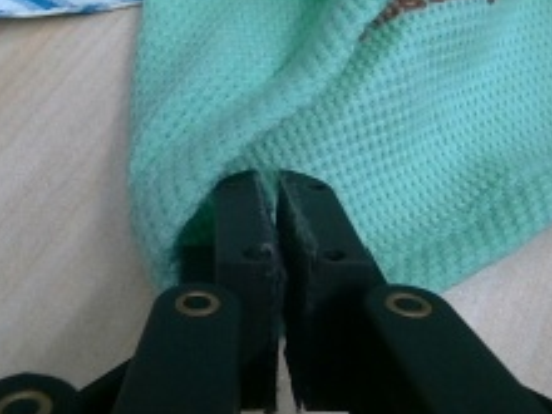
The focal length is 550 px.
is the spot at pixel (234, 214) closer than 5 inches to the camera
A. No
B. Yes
B. Yes
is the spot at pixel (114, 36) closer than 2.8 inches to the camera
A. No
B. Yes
A. No
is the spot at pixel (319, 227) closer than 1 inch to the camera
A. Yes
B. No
B. No
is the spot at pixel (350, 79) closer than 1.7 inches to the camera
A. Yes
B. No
B. No
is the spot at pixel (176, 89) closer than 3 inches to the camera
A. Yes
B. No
B. No
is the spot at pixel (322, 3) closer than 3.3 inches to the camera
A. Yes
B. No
B. No
